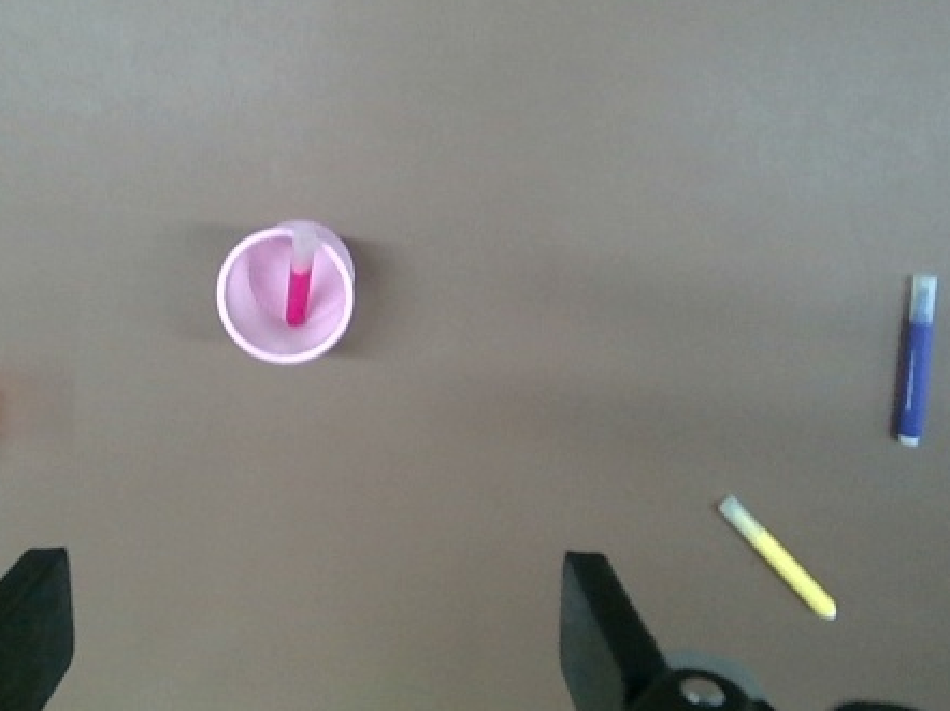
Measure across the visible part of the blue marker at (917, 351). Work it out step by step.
True size ≈ 13.4 cm
Edge pixels: (908, 445), (926, 275)
Apparent size = √((926 - 908)² + (445 - 275)²) = 171 px
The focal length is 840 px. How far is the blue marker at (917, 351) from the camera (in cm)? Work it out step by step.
Distance from the camera = focal length · true size / apparent size = 840 · 13.4 / 171 = 65.8 cm
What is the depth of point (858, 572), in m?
0.673
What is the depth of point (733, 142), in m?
0.621
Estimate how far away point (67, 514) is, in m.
0.684
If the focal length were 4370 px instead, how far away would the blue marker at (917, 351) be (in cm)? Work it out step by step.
Distance from the camera = focal length · true size / apparent size = 4370 · 13.4 / 171 = 342.4 cm
